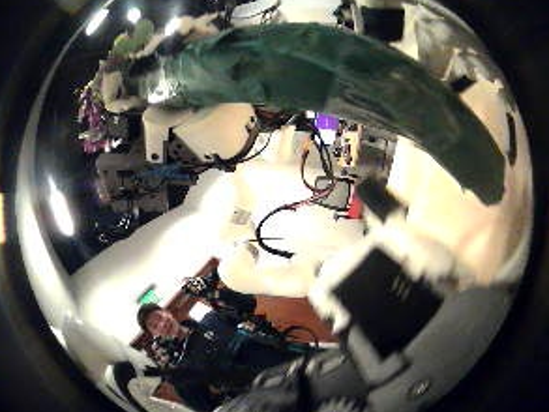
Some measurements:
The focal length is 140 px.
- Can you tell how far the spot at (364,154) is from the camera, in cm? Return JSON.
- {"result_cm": 201.6}
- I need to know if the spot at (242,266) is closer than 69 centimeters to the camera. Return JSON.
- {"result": true}
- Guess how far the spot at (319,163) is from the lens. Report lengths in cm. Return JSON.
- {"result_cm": 259.9}
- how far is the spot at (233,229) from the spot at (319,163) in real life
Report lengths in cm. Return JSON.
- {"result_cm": 257.7}
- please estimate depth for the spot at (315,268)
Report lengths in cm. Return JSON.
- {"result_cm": 39.2}
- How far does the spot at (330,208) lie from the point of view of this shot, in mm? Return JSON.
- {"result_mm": 1972}
